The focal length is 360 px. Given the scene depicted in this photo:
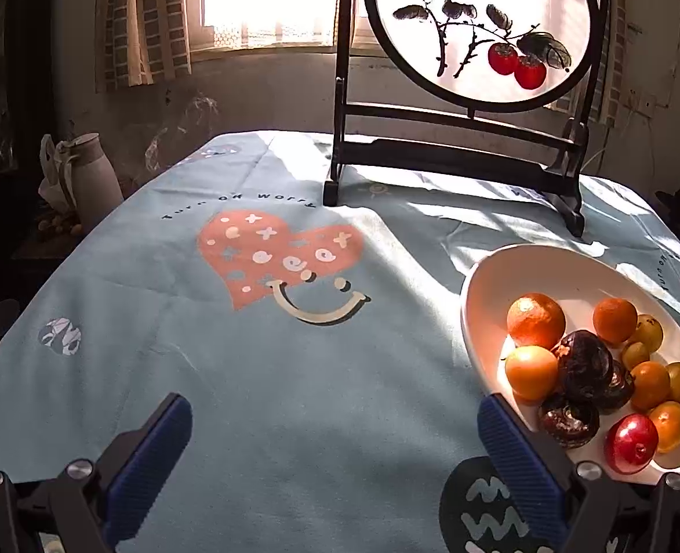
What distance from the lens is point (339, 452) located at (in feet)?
0.60

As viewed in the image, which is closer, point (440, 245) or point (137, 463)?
point (137, 463)

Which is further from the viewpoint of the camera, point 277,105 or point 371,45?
point 277,105

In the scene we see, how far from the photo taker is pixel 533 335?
0.718 ft

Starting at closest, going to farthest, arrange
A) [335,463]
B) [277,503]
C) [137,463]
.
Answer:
[137,463] < [277,503] < [335,463]

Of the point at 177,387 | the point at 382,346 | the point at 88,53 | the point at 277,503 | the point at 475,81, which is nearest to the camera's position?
the point at 277,503

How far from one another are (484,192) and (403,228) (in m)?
0.20

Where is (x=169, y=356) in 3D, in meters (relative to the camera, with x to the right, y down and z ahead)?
(-0.117, 0.054, 0.221)

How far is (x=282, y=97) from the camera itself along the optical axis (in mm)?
975

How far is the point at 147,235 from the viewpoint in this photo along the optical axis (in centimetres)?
32.2

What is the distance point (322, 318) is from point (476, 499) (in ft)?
0.55

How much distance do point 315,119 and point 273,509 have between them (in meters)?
1.04

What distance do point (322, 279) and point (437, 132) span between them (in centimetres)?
88.3

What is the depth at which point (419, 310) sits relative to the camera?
278mm

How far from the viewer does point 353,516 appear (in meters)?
0.15

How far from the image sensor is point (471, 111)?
41.0 cm

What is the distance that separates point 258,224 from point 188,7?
1019 millimetres

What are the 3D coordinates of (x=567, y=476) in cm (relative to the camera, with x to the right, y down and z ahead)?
(5.6, 4.7, 6.3)

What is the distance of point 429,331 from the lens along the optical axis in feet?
0.86

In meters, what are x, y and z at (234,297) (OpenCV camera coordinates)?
(-0.083, 0.016, 0.271)

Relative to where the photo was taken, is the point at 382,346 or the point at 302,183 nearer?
the point at 382,346

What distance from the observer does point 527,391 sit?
0.635 ft

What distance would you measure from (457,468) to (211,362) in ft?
0.56
